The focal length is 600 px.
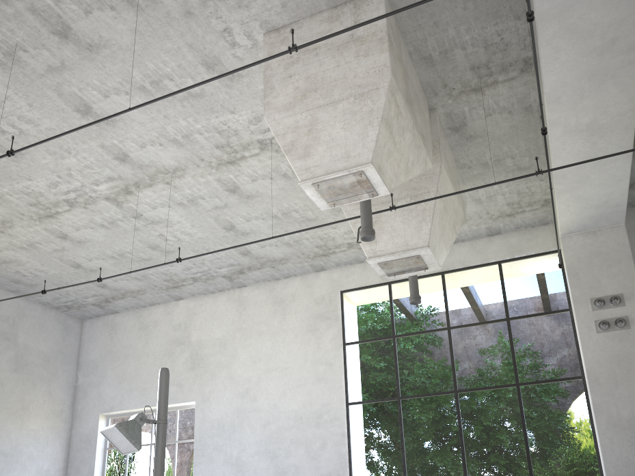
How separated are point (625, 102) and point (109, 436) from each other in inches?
414

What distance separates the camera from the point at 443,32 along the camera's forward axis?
9838 millimetres

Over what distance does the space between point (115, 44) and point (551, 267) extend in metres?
25.5

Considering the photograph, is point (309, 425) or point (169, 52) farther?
point (309, 425)

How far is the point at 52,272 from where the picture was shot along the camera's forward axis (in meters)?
17.3

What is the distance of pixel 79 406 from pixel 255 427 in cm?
679

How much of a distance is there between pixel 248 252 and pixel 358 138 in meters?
8.87

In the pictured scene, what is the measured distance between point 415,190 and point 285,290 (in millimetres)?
7994

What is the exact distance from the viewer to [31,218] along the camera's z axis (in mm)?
14455

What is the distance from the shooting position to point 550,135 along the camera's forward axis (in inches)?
434

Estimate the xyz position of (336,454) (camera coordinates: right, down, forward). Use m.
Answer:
(0.51, 5.70, 15.28)

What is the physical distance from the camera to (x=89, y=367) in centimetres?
1988

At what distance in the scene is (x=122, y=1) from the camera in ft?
29.8

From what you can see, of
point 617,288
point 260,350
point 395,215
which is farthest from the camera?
point 260,350

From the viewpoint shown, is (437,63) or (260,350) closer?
(437,63)

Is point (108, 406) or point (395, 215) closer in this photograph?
point (395, 215)

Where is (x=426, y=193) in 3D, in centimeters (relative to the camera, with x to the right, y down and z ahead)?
(191, -76, 1077)

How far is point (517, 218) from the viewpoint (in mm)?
15304

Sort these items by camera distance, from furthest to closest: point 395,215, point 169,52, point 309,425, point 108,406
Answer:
point 108,406, point 309,425, point 395,215, point 169,52

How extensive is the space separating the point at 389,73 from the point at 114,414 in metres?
15.4

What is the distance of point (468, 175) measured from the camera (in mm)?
13465

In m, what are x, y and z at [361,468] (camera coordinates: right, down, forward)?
(1.78, 9.31, 23.42)

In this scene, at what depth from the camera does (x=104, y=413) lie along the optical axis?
18.9m
